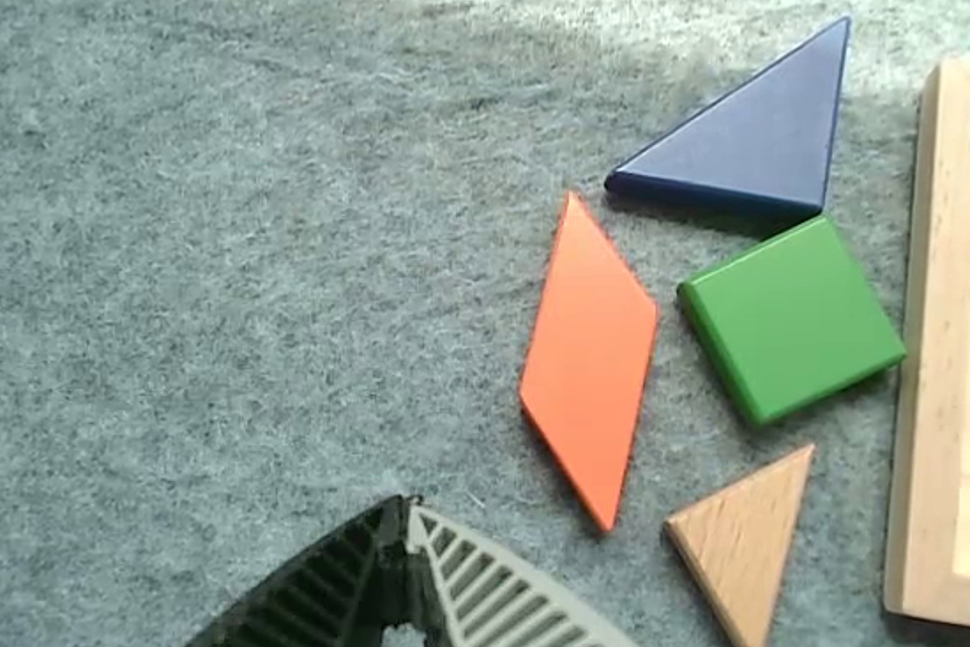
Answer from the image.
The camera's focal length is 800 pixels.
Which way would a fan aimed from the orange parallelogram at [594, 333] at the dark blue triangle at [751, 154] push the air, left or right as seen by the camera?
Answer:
Right.
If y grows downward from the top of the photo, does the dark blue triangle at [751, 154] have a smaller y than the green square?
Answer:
Yes.
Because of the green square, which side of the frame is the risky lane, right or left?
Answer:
Right.
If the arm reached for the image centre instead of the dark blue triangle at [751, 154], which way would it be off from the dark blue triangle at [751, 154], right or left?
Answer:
Left.
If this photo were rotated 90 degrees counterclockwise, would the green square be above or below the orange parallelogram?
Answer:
Above.
